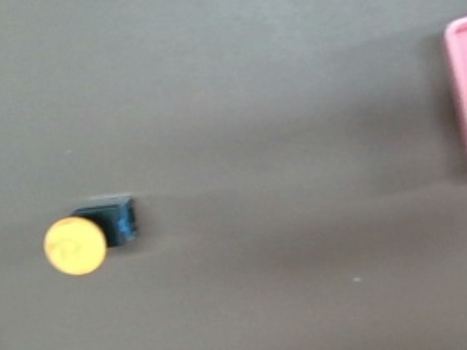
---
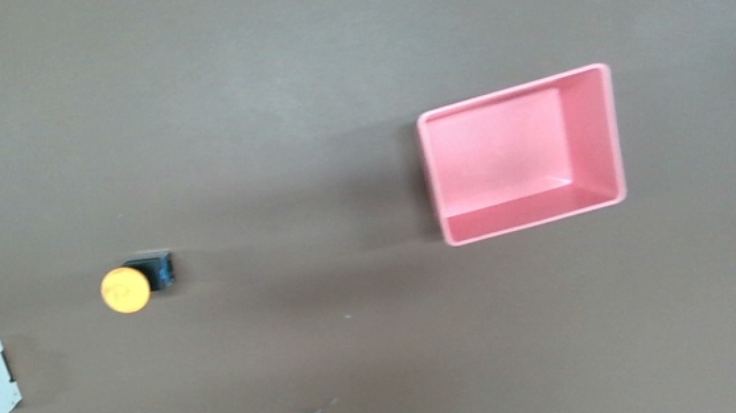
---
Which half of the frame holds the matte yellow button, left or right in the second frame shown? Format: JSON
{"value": "left"}
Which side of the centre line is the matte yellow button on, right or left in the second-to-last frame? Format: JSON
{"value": "left"}
